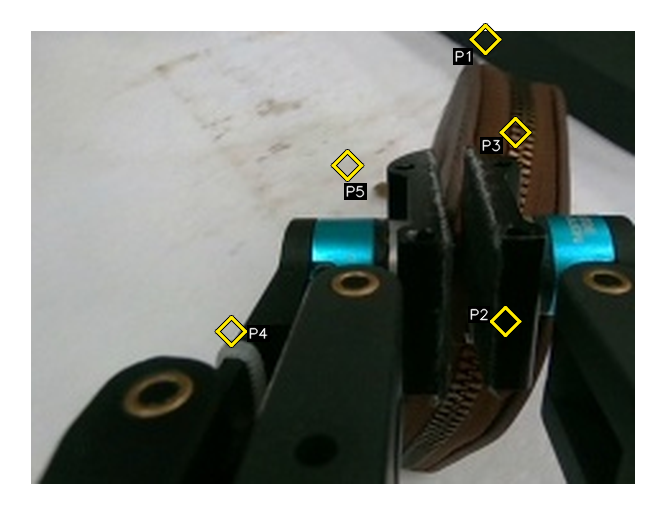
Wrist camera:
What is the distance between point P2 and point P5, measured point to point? 17 cm.
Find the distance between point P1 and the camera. 28 cm.
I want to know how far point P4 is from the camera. 20 cm.
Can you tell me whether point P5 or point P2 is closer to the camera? Point P2.
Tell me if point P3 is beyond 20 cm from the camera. No.
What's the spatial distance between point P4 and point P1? 19 cm.
